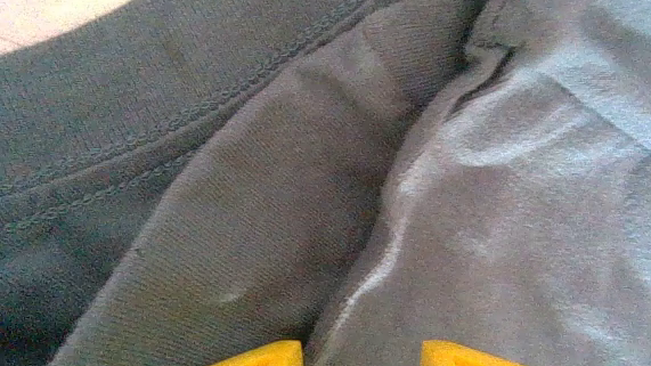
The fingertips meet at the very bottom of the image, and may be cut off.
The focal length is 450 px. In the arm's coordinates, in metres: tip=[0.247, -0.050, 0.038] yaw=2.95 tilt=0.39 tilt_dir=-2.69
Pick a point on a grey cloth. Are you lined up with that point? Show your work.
Grey cloth: at (545, 208)
Going straight down, the gripper lands at: (351, 346)
Error right in the picture: about 0.051 m
Error up in the picture: about 0.027 m
Picture right, in the arm's axes = (cos(yaw), sin(yaw)) = (cos(2.95), sin(2.95)) = (-0.982, 0.190)
Picture up, in the arm's axes = (-sin(yaw), cos(yaw)) = (-0.190, -0.982)
Move = error right * picture right + error up * picture up = 0.051 * (-0.982, 0.190) + 0.027 * (-0.190, -0.982) = (-0.055, -0.017) m
New position = tip + move = (0.247, -0.050) + (-0.055, -0.017) = (0.192, -0.067) m
Distance to move = sqrt((-0.055)^2 + (-0.017)^2) = 0.058 m
Lined up (within 0.02 m)? 0.058 >= 0.02, so no
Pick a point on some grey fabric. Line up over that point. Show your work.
Grey fabric: at (110, 105)
Going straight down, the gripper lands at: (351, 346)
Error right in the picture: about -0.045 m
Error up in the picture: about 0.053 m
Picture right, in the arm's axes = (cos(yaw), sin(yaw)) = (cos(2.95), sin(2.95)) = (-0.982, 0.190)
Picture up, in the arm's axes = (-sin(yaw), cos(yaw)) = (-0.190, -0.982)
Move = error right * picture right + error up * picture up = -0.045 * (-0.982, 0.190) + 0.053 * (-0.190, -0.982) = (0.034, -0.061) m
New position = tip + move = (0.247, -0.050) + (0.034, -0.061) = (0.281, -0.111) m
Distance to move = sqrt(0.034^2 + (-0.061)^2) = 0.070 m
Lined up before moving (within 0.02 m)? 0.070 >= 0.02, so no
